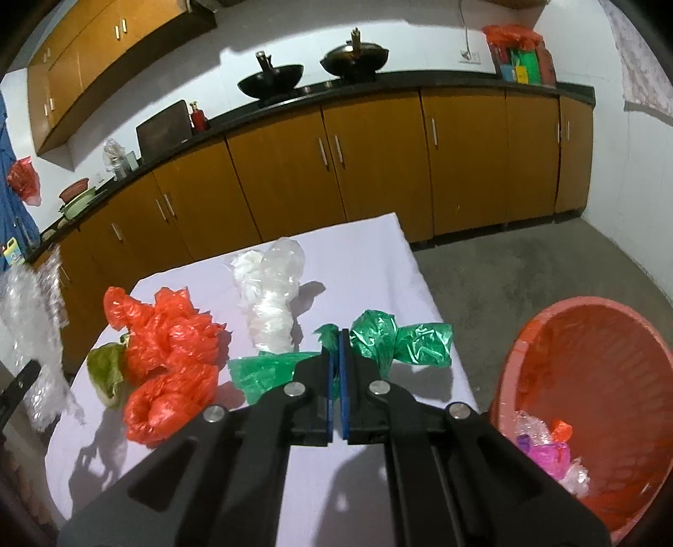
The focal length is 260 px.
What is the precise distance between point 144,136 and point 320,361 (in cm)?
186.7

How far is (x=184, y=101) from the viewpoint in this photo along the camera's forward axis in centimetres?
110.0

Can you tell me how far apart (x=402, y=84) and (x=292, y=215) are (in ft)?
2.257

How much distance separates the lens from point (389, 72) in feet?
3.637

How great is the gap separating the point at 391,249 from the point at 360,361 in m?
0.248

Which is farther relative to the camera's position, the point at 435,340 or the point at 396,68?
the point at 396,68

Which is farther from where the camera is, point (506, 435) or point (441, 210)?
point (441, 210)

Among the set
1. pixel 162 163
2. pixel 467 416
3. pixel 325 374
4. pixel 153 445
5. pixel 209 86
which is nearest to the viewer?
pixel 467 416

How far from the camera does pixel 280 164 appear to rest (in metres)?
0.914

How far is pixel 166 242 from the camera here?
107.1 cm

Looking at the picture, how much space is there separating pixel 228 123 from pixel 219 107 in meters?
0.636

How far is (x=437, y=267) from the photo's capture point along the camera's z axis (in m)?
1.068

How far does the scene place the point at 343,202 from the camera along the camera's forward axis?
1.021 m

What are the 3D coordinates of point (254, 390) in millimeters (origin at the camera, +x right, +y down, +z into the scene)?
(-43, 62, 123)

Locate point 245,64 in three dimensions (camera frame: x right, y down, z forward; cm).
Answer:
(-51.2, -119.7, 104.0)

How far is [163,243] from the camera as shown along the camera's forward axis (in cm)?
107.3

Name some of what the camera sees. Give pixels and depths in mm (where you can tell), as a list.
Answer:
- green plastic bag [400, 340]: 143 mm
- orange basket [589, 344]
- olive scrap [104, 370]

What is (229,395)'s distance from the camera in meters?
0.217
